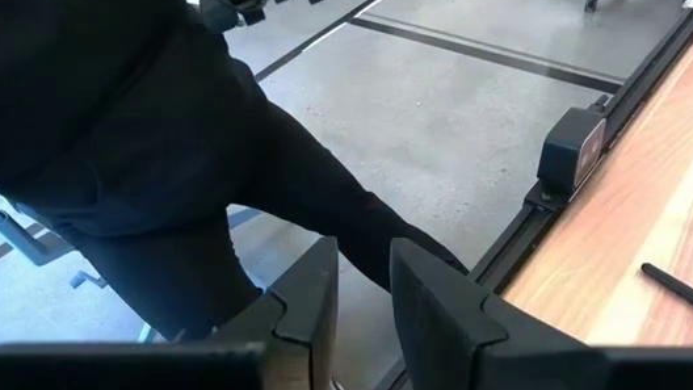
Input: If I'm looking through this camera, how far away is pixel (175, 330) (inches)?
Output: 22.8 inches
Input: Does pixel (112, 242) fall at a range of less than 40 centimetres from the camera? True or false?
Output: false
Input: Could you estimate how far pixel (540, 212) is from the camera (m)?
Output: 0.335 metres
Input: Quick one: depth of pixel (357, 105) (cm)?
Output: 186.8 centimetres
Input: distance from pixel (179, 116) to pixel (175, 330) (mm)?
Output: 296 millimetres
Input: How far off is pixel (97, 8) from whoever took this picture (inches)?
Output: 15.3 inches
